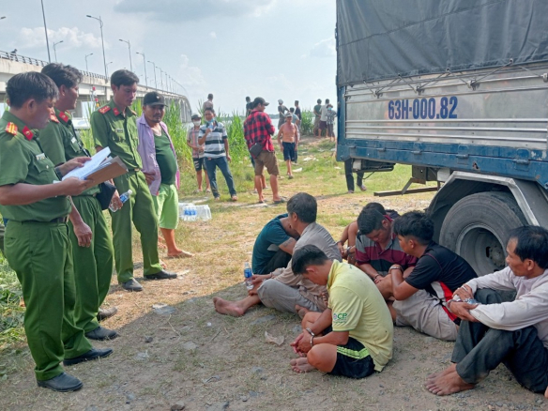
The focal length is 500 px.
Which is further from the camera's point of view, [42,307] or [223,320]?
[223,320]

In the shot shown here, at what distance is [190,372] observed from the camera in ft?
11.4

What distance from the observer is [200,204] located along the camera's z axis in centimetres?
993

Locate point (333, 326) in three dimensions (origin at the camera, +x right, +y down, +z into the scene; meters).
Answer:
(0.37, 0.74, 3.07)

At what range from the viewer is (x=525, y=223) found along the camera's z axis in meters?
3.48

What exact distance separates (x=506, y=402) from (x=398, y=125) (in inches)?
108

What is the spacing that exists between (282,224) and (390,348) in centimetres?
150

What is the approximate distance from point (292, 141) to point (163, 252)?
7.33 meters

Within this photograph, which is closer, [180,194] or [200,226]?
[200,226]

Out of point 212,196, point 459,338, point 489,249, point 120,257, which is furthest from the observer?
point 212,196

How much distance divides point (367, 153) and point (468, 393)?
2.98 metres

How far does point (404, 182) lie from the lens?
11.3 metres

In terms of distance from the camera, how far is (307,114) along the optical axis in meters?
26.8

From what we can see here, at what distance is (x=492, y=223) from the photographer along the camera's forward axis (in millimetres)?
3749

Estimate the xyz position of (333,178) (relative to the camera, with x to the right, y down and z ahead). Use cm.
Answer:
(151, -68, 1265)

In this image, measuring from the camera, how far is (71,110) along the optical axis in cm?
408

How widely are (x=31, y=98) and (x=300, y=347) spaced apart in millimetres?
2281

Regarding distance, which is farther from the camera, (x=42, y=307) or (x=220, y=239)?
(x=220, y=239)

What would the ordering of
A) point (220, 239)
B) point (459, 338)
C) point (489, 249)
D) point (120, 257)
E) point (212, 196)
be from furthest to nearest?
1. point (212, 196)
2. point (220, 239)
3. point (120, 257)
4. point (489, 249)
5. point (459, 338)

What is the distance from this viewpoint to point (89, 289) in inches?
151

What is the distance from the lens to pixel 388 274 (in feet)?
12.4

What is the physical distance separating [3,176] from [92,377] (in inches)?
59.2

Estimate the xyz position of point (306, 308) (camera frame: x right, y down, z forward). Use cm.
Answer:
(26, 83, 404)
